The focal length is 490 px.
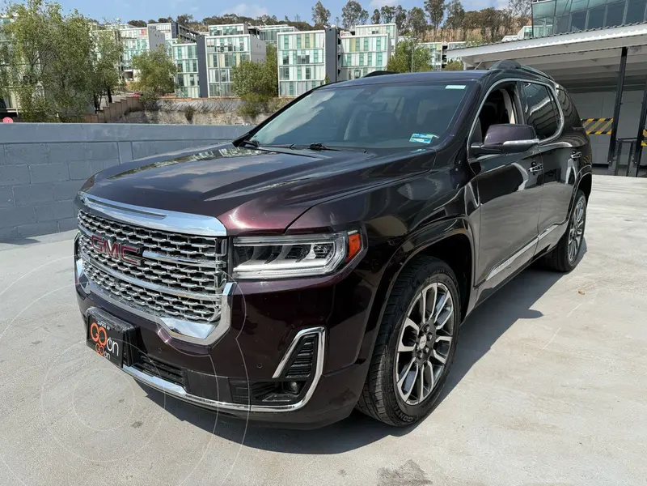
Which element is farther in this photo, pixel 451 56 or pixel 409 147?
pixel 451 56

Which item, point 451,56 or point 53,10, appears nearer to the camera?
point 451,56

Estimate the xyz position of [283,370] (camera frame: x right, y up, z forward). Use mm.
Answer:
(-153, -487, 1884)

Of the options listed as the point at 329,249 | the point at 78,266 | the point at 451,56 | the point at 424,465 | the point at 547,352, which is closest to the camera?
the point at 329,249

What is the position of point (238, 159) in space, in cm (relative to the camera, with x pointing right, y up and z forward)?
(-46, 45, 265)

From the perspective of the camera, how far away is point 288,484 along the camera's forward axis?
6.88ft

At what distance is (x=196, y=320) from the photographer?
1.94 m

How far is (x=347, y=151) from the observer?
2.80 metres

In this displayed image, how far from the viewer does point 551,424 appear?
8.23 ft

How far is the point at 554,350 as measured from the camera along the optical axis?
333 cm

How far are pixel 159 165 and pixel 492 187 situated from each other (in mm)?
1897

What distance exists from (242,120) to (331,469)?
80.1 meters

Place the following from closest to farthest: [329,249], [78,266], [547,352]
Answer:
1. [329,249]
2. [78,266]
3. [547,352]

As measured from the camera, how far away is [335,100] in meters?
3.61

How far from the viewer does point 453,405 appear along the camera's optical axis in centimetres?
268

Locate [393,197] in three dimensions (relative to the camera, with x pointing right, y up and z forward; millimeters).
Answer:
(307, 201, 2164)

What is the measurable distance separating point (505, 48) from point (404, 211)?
611 inches

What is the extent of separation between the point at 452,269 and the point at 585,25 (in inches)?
718

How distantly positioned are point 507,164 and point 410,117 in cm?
69

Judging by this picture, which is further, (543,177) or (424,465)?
(543,177)

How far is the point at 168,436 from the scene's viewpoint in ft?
7.88

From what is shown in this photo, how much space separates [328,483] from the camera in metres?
2.10

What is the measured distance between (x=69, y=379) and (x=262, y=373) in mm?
1661
